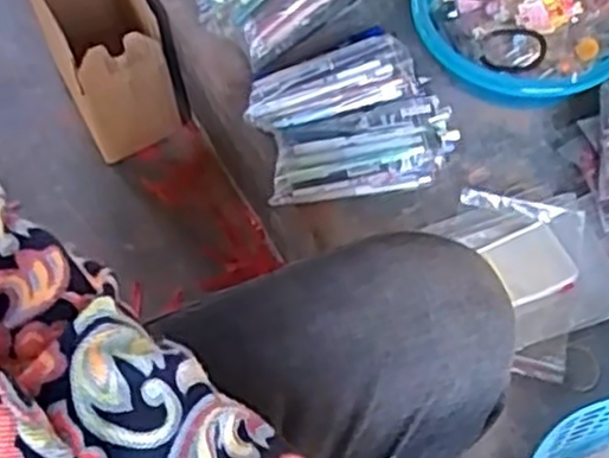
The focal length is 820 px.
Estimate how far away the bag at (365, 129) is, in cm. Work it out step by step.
Opposite edges: (273, 191), (460, 135)
Physical size ≈ 18.9 cm
Size in the image = sqrt((460 - 273)^2 + (191 - 135)^2) = 195 px
Distance = focal length * physical size / size in the image = 820 * 18.9 / 195 = 79.5 cm
